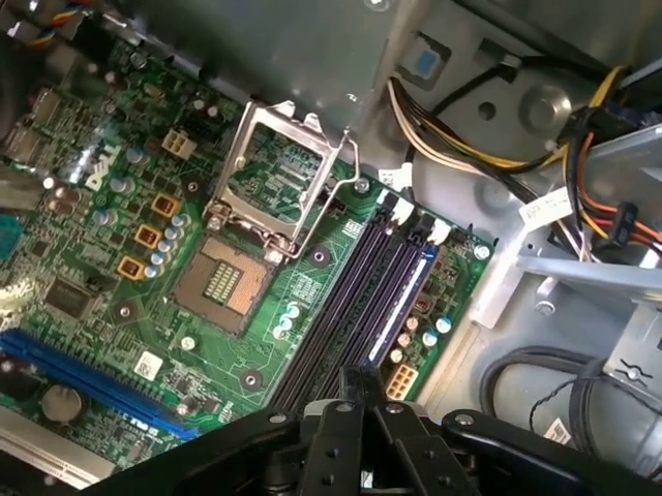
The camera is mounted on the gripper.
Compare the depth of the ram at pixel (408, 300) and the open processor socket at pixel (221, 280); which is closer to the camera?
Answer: The ram.
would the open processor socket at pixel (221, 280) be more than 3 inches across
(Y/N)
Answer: N.
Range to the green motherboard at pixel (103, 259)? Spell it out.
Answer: Eight inches.
